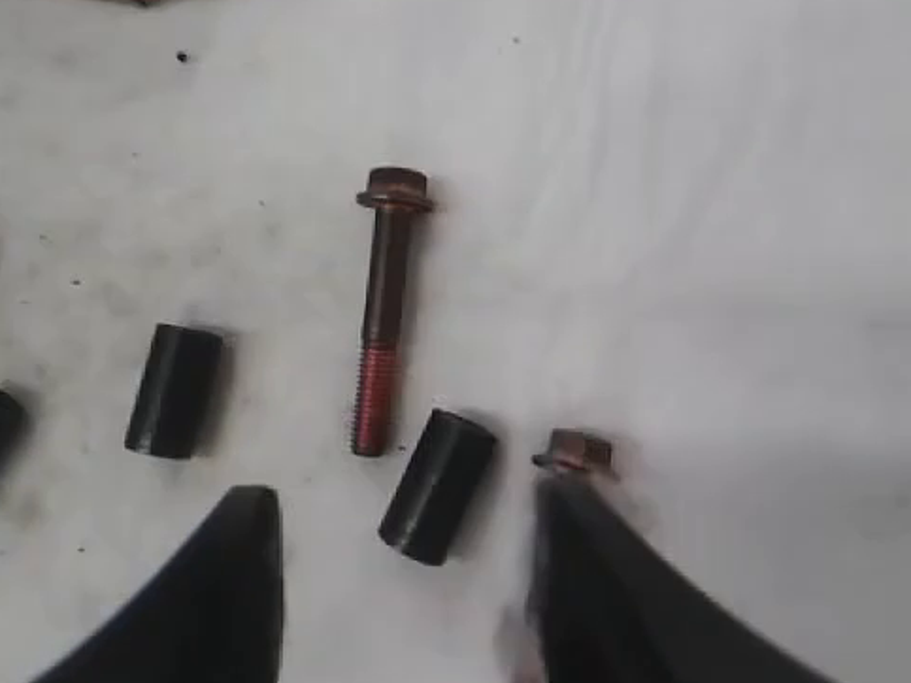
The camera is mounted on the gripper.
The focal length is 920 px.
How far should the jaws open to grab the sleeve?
1.7 centimeters
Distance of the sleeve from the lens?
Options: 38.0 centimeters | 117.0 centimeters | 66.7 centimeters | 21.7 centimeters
21.7 centimeters
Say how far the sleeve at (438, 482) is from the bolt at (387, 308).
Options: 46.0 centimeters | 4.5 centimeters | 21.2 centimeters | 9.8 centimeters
4.5 centimeters
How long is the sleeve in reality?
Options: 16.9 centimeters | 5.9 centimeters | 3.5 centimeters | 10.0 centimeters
3.5 centimeters
